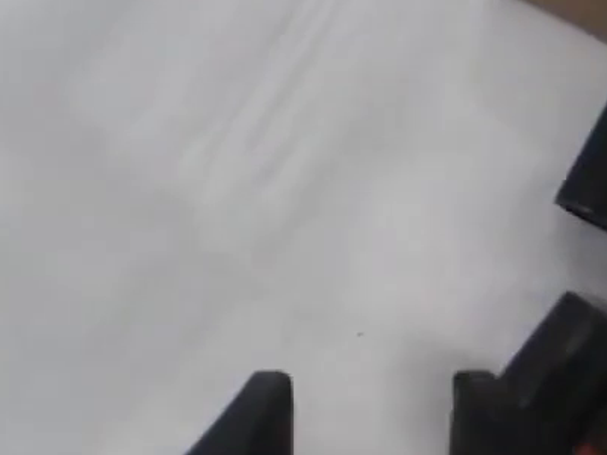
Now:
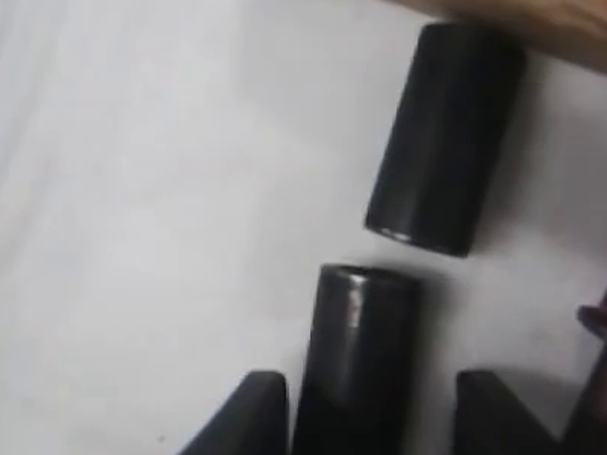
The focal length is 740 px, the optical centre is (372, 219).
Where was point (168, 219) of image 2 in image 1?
[391, 175]
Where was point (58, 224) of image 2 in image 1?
[304, 164]
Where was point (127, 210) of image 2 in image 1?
[360, 163]
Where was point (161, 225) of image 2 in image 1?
[384, 178]
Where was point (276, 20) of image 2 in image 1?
[503, 40]
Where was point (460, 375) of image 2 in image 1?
on the gripper
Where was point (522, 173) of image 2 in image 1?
out of view
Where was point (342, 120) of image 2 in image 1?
[542, 122]
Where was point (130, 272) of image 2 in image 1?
[354, 209]
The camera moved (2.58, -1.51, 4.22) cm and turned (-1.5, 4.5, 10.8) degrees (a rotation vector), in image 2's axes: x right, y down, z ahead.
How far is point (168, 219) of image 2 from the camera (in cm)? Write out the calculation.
In image 1: (391, 175)
Lens distortion: small
With the camera's turn undone = (391, 175) rotated by (1.5, -4.5, -10.8) degrees = (323, 158)
Shift in x = 323 − 168 = 155 px
Pixels from centre = 323 − 372 = -49 px
Depth = (focal length × move right − pixels from centre × move ahead) ÷ shift = (740 × 2.58 − (-49) × 4.22) ÷ 155 = (1909.2 − (-206.78)) ÷ 155 = 2115.98 ÷ 155 = 13.7 cm
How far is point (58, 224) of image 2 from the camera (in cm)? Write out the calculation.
In image 1: (304, 164)
Lens distortion: small
With the camera's turn undone = (304, 164) rotated by (1.5, -4.5, -10.8) degrees = (234, 163)
Shift in x = 234 − 58 = 176 px
Pixels from centre = 234 − 372 = -138 px
Depth = (focal length × move right − pixels from centre × move ahead) ÷ shift = (740 × 2.58 − (-138) × 4.22) ÷ 176 = (1909.2 − (-582.36)) ÷ 176 = 2491.56 ÷ 176 = 14.2 cm
